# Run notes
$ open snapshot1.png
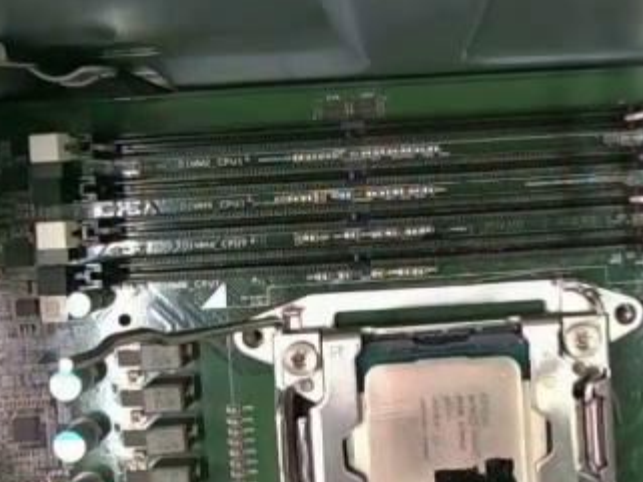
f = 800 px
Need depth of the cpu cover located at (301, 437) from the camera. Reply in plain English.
I'd estimate 20.2 centimetres.
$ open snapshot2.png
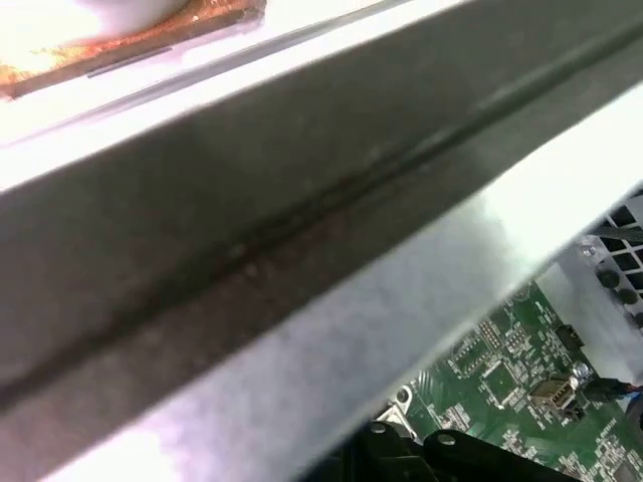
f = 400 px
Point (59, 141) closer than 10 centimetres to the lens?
No.
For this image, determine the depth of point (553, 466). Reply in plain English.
Looks like 18.4 centimetres.
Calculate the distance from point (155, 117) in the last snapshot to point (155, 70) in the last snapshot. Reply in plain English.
Around 2.7 centimetres, point to point.
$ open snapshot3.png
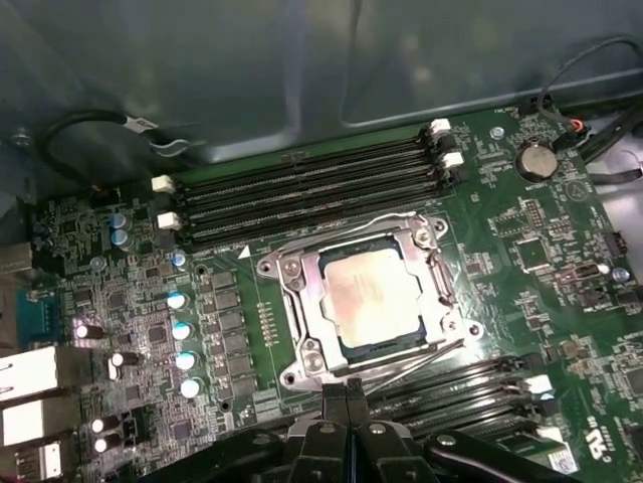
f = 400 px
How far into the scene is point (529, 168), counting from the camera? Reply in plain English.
Somewhere near 21.8 centimetres.
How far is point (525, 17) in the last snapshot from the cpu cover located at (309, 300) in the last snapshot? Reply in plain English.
Estimated: 15.7 centimetres.
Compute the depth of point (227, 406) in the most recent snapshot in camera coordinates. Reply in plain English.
It's about 18.5 centimetres away.
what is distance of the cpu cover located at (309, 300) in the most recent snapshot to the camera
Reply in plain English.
Depth: 19.4 centimetres.
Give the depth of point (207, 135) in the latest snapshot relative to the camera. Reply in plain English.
Maybe 20.1 centimetres.
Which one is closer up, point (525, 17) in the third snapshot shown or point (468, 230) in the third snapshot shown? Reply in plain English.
Point (525, 17) in the third snapshot shown, I think.
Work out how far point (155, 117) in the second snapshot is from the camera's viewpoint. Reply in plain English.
Roughly 19.9 centimetres from the viewpoint.
